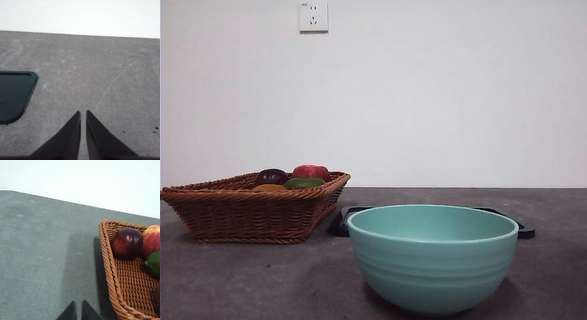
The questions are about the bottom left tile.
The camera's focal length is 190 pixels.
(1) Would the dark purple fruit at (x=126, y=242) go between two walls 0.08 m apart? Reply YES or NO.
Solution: YES
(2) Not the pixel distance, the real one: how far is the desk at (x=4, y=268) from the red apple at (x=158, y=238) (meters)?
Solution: 0.286 m
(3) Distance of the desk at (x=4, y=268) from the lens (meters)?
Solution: 0.315 m
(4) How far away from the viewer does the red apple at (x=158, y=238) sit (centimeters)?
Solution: 37.1 cm
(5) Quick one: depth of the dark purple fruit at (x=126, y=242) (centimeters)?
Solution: 36.6 cm
